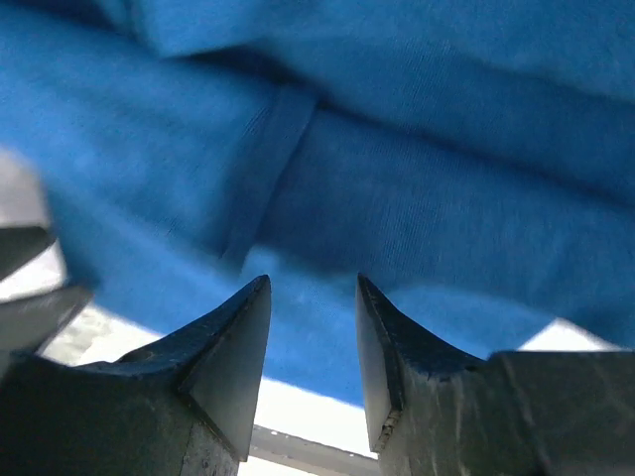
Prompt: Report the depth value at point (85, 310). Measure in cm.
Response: Approx. 28.1 cm

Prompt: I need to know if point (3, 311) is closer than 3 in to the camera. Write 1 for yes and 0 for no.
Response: 0

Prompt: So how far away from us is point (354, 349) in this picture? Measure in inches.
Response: Approx. 6.4 in

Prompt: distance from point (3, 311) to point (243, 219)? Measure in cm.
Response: Approx. 12.5 cm

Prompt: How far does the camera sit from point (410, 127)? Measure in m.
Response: Approx. 0.103 m

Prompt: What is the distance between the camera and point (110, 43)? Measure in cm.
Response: Approx. 8.7 cm

